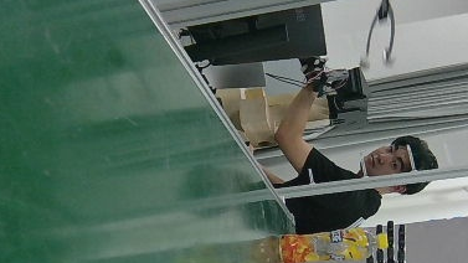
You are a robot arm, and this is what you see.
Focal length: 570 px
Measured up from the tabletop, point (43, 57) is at 0 inches.
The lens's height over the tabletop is 5 inches.
